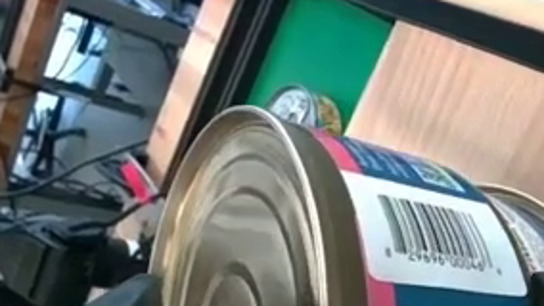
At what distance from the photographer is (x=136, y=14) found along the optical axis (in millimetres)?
1681

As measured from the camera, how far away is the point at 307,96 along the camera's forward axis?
20.46 inches

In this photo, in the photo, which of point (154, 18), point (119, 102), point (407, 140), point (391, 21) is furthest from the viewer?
point (119, 102)

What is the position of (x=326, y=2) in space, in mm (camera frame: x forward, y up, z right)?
(574, 135, 50)

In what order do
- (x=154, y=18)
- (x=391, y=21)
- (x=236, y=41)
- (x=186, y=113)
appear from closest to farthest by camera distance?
(x=391, y=21), (x=236, y=41), (x=186, y=113), (x=154, y=18)

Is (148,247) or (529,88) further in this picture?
(148,247)

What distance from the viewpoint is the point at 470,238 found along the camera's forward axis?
101 mm

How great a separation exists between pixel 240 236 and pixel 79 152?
3.465m

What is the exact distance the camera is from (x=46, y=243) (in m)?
0.623

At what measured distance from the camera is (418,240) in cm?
9.5

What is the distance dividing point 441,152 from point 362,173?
5.87 inches

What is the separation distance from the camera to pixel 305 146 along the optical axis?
101 mm

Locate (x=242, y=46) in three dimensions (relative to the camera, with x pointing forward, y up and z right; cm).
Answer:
(66.9, 11.0, -3.0)

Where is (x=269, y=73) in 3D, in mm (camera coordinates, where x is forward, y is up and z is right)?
(627, 77, -2)

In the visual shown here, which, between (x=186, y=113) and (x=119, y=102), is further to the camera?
(x=119, y=102)

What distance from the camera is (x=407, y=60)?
267mm

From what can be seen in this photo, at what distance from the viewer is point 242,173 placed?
0.116m

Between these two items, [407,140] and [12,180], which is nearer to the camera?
[407,140]

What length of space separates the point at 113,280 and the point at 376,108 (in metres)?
0.484

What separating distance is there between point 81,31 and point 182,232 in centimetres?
339.2

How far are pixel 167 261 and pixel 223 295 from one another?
2.7cm

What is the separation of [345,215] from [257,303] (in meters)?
0.024

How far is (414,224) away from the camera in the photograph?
0.319 feet
